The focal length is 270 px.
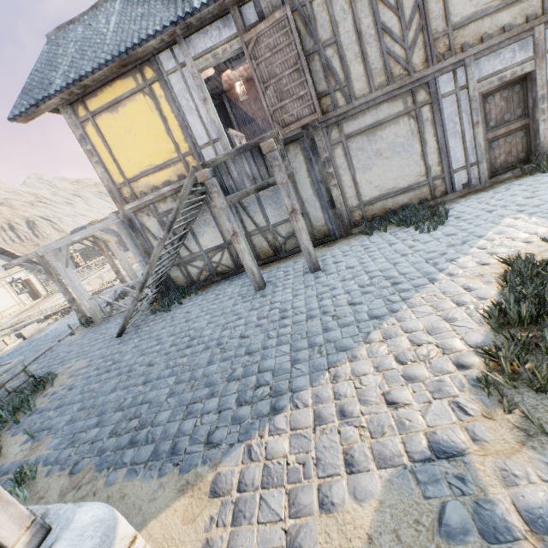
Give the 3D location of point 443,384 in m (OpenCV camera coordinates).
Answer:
(1.61, 1.06, 2.61)

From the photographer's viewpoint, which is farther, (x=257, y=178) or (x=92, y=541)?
(x=257, y=178)

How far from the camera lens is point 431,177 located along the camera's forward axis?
7.07 meters

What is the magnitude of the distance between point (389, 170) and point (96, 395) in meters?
8.20

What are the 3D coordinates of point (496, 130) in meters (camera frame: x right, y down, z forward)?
(5.36, -3.46, 6.61)

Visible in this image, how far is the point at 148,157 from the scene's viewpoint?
7422 mm

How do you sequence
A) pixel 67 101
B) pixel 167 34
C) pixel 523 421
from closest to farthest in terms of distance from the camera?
pixel 523 421 < pixel 167 34 < pixel 67 101

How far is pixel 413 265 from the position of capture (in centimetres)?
485

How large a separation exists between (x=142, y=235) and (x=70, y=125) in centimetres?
327

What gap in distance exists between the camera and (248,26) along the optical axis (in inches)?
243

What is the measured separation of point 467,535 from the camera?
1671mm

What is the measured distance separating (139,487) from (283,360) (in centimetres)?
210

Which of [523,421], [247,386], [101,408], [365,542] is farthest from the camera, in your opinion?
[101,408]

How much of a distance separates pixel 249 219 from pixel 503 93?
675cm

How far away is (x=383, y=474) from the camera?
2.13m

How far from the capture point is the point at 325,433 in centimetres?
262

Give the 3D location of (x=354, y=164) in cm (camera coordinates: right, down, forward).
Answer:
(208, -283, 711)

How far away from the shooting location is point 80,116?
7.16m

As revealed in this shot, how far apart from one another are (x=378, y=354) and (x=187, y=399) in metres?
2.68

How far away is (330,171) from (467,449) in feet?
21.4

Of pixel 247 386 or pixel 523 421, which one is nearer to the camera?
pixel 523 421

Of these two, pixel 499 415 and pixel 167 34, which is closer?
pixel 499 415

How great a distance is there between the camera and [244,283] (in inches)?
294
